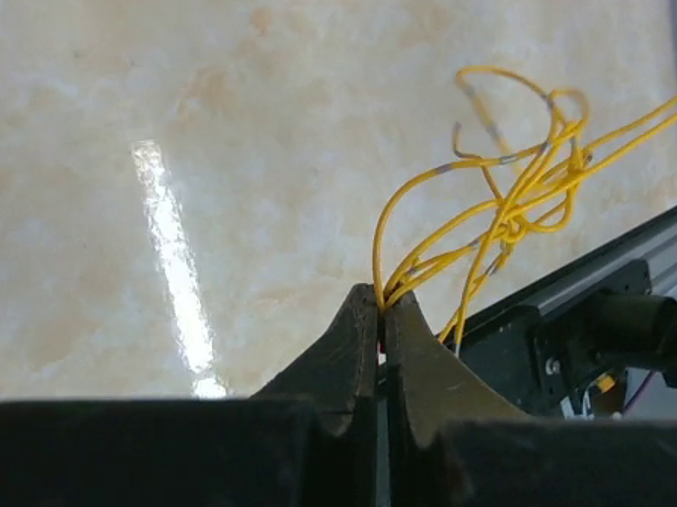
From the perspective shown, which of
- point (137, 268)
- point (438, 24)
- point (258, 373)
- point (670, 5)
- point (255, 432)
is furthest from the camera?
point (670, 5)

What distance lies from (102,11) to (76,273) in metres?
0.115

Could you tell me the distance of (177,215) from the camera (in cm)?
28.6

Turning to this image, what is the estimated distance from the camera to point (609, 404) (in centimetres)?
53.8

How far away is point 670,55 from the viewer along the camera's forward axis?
60.7cm

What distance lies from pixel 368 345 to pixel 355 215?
252 millimetres

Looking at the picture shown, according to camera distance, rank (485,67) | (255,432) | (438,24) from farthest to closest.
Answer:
(485,67)
(438,24)
(255,432)

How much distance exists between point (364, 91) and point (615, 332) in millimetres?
292

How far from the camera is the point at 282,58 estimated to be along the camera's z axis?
316 mm

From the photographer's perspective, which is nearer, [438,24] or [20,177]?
[20,177]

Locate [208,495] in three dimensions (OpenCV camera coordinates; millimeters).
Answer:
(-7, 13, 32)

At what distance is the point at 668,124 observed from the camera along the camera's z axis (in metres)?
0.607

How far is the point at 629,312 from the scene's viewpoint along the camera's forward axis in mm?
467

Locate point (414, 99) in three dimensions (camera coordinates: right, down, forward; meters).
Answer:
(0.049, -0.100, 0.376)

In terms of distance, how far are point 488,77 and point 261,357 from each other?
0.258 metres

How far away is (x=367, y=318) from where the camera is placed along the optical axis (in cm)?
11.7

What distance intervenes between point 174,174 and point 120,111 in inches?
1.46

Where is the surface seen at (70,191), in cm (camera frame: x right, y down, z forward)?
(-11.4, -2.7, 25.8)

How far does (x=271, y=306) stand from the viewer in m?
0.320

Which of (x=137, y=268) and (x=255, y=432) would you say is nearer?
(x=255, y=432)

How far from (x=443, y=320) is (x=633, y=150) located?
30.9cm

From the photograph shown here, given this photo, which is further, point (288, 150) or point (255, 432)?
point (288, 150)

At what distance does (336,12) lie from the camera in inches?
13.24
